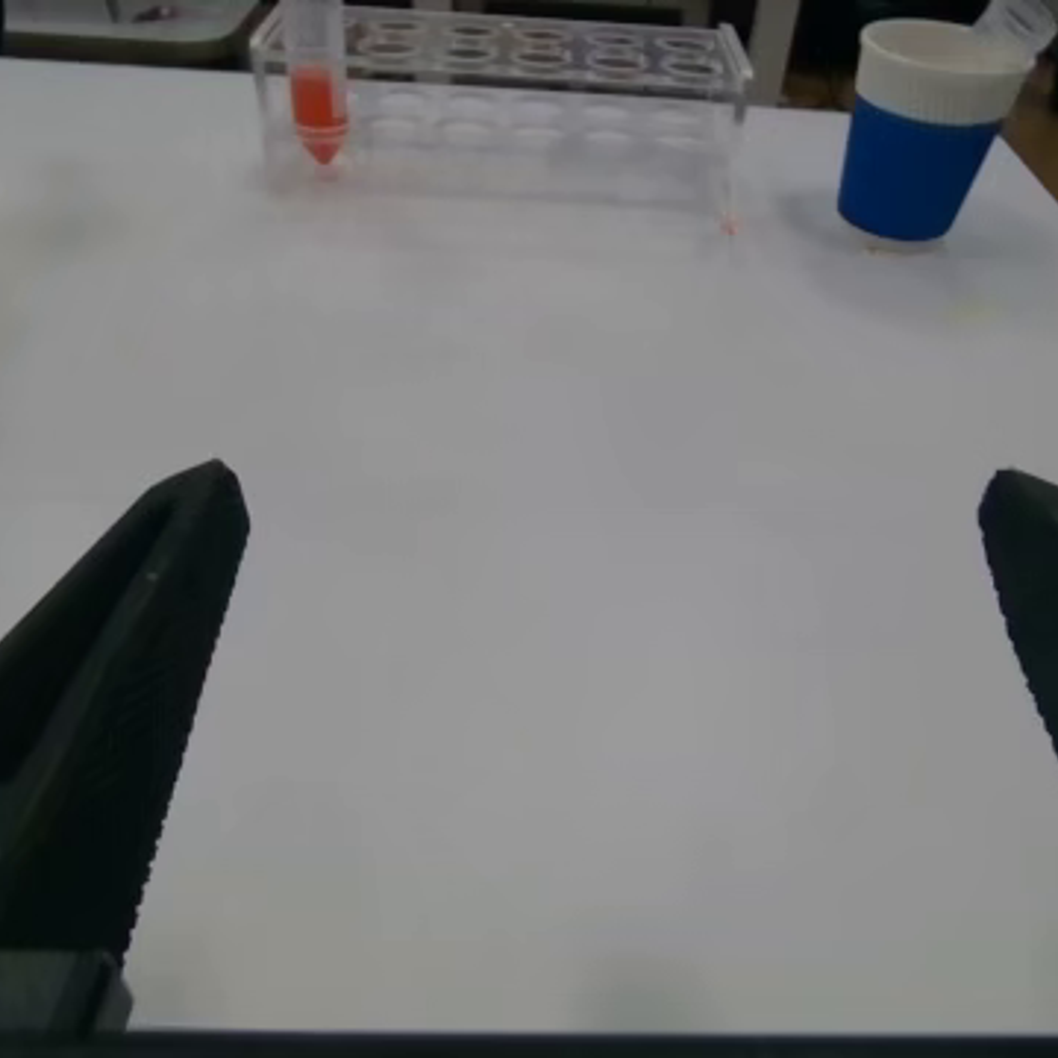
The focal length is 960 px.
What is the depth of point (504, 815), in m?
0.252
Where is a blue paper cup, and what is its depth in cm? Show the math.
Pixel: (938, 72)
Endpoints: (852, 125), (988, 145)
Size in pixels = sqrt((988 - 852)^2 + (145 - 125)^2) = 137 px
Physical size: about 6.4 cm
Depth = focal length * physical size / size in pixels = 960 * 6.4 / 137 = 44.8 cm
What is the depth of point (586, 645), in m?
0.295
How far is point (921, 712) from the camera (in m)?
0.285
